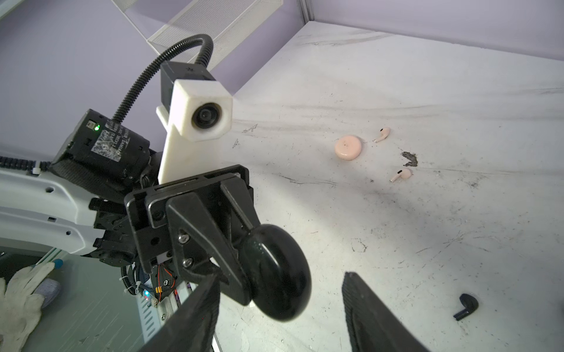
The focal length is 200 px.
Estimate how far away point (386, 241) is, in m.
0.301
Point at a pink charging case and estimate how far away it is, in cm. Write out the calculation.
Pixel: (347, 147)
Endpoints: (348, 135), (348, 160)
Apparent span = 160 - 135 = 25 px
Real span ≈ 4.9 cm
Distance = focal length * real span / apparent span = 200 * 4.9 / 25 = 39.2 cm
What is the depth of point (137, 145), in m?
0.192
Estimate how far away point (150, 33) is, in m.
0.474
